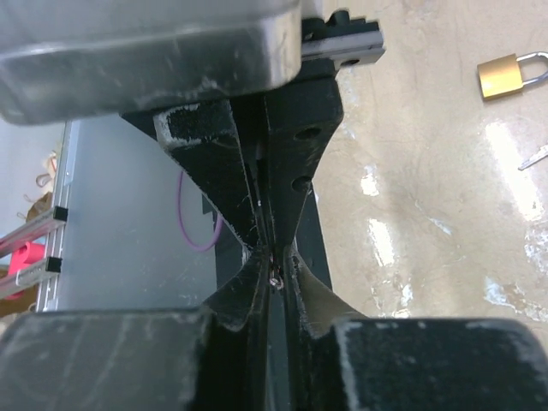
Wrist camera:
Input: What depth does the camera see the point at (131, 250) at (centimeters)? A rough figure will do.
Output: 54 centimeters
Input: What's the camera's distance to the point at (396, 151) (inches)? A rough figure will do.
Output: 14 inches
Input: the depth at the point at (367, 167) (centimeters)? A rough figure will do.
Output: 37 centimeters
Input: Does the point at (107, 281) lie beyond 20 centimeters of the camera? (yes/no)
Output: Yes
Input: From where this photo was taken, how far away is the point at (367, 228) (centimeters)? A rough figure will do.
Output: 35 centimeters
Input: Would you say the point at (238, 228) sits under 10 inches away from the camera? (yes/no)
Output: Yes
